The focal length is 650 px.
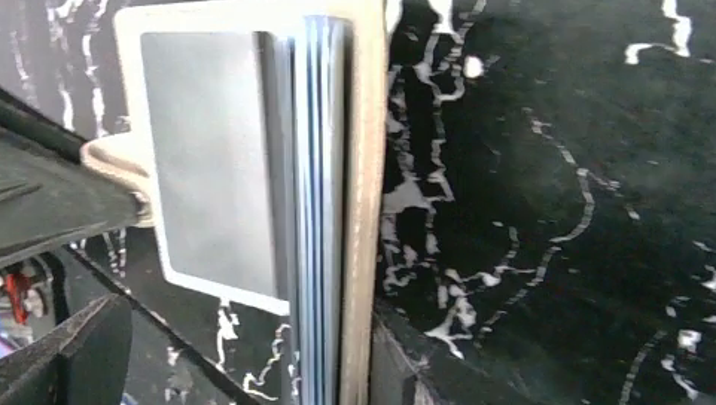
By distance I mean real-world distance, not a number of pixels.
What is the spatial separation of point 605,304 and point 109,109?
0.711ft

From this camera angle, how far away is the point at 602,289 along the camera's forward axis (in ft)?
0.483

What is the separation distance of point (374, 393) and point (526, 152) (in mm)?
66

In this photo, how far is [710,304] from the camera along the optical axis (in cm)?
13.4

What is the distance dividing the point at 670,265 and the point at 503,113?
4.7 cm

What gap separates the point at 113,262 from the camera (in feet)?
1.021

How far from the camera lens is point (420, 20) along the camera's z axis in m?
0.162

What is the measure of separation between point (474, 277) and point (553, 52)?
0.058 meters

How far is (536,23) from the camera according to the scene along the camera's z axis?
5.66 inches

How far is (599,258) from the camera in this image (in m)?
0.147

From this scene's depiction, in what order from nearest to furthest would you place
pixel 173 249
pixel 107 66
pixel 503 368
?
pixel 503 368
pixel 173 249
pixel 107 66

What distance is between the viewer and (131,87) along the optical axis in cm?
20.8

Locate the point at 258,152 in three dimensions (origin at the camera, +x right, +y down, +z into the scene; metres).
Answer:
(-0.030, -0.015, 0.189)

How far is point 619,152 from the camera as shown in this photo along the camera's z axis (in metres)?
0.139

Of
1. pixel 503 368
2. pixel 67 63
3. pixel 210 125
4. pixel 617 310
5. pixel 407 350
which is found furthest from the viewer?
pixel 67 63

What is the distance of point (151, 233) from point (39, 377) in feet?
0.642

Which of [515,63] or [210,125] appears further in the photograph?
[210,125]

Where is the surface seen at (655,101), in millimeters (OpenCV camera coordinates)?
(56, -19, 132)

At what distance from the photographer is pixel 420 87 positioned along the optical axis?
16.6 centimetres

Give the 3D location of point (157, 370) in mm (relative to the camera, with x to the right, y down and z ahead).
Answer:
(-101, 84, 311)

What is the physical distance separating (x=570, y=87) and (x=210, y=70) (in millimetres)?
101

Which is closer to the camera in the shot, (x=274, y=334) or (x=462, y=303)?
(x=462, y=303)

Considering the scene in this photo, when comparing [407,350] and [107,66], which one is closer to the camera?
[407,350]
